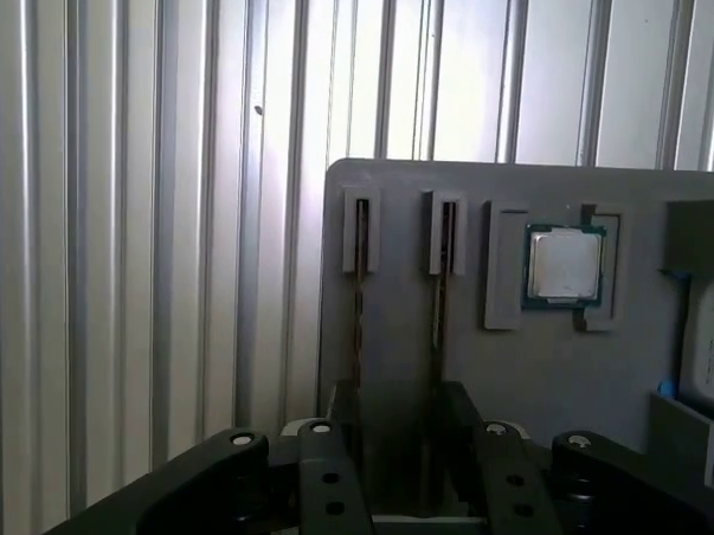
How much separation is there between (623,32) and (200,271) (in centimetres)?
22.7

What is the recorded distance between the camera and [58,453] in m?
0.230

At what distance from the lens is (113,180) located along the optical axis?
0.715ft

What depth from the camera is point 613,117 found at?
0.711 ft

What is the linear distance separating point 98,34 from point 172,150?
60mm

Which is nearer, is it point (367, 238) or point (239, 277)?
point (367, 238)

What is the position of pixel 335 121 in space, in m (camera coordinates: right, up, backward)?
(-0.010, 0.067, -0.216)

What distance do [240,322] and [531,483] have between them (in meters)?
0.164

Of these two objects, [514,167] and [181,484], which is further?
[514,167]

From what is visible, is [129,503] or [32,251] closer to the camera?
[129,503]

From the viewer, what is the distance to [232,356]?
226mm

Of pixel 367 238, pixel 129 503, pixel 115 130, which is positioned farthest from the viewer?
pixel 115 130

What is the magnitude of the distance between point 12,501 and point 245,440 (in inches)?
8.10

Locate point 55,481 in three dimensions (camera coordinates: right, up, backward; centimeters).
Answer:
(-15.0, -10.6, -23.2)

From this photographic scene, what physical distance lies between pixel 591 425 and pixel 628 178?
119 millimetres

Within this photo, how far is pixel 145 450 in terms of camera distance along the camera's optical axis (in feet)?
0.756

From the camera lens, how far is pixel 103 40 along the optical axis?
0.696 ft

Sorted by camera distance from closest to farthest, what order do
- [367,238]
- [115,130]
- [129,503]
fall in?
[129,503] < [367,238] < [115,130]

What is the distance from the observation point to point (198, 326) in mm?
225

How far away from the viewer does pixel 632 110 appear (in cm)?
21.7

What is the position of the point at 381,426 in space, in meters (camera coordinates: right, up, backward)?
(0.012, -0.075, -0.219)

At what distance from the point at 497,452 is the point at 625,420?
0.160m

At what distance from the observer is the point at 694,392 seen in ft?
0.681
